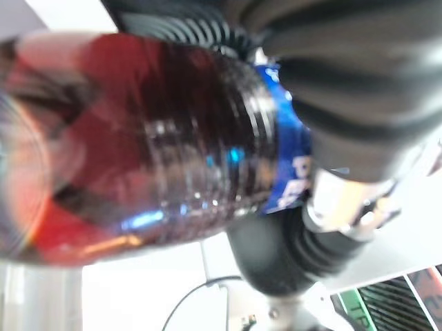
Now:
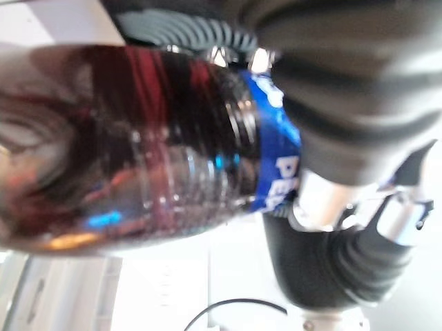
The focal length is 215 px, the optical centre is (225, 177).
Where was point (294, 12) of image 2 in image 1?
on the gripper
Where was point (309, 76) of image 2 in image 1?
on the gripper
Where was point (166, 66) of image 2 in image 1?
on the gripper
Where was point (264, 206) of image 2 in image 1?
on the gripper
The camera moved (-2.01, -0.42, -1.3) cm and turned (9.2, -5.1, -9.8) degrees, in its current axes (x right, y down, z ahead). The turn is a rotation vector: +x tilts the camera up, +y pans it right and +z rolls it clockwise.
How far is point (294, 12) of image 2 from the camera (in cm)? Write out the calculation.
Same point in image 1: it moves with the camera, so can't triangulate
Depth by eye ≈ 4.6 cm
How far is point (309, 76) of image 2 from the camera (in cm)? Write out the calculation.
Same point in image 1: it moves with the camera, so can't triangulate
Depth by eye ≈ 5.3 cm
